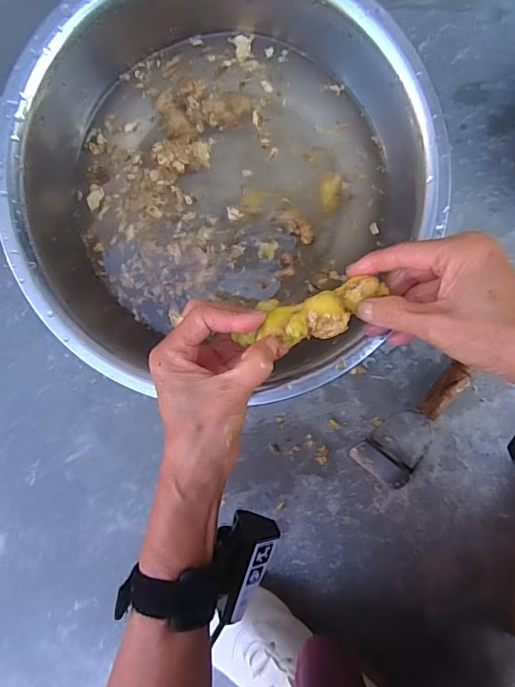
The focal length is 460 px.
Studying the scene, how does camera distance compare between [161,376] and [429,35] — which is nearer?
[161,376]

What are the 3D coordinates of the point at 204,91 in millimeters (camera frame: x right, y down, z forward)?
(-44, -212, 377)

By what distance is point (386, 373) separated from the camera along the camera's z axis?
0.437 m

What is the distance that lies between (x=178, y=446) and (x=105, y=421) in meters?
0.197

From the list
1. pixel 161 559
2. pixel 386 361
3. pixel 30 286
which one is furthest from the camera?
pixel 386 361

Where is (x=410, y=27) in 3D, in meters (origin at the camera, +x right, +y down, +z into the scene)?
(0.138, -0.285, 0.395)

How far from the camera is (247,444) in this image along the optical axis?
0.445m

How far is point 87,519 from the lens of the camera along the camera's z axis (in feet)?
1.510

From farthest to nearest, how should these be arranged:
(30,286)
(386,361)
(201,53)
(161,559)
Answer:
(386,361) > (201,53) > (30,286) > (161,559)

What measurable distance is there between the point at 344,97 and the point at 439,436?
0.323 metres

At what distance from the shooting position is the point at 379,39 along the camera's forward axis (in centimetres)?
31.1

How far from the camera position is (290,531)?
1.503ft

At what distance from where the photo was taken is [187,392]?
284 millimetres

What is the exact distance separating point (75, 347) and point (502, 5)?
469 mm

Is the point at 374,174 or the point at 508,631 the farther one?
the point at 508,631

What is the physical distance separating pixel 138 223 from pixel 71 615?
390mm

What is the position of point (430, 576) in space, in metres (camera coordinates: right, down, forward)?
(0.173, 0.232, 0.458)

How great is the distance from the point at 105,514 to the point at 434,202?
1.342ft

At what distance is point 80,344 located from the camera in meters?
0.343

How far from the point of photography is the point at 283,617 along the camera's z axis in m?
0.435

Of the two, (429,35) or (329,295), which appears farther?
(429,35)

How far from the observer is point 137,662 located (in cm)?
27.3
